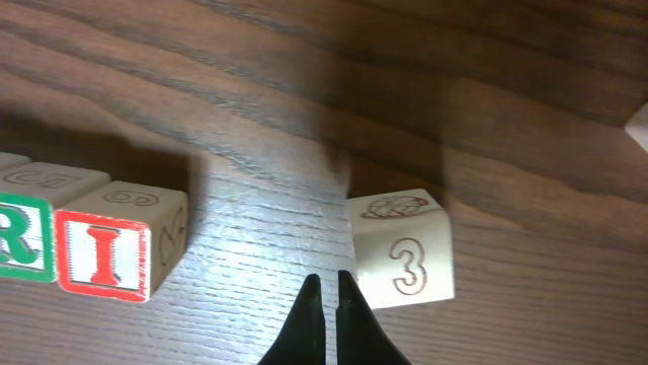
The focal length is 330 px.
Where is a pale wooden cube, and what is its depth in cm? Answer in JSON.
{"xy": [42, 186], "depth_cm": 10.6}
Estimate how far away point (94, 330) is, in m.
0.148
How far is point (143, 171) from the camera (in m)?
0.127
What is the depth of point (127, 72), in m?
0.116
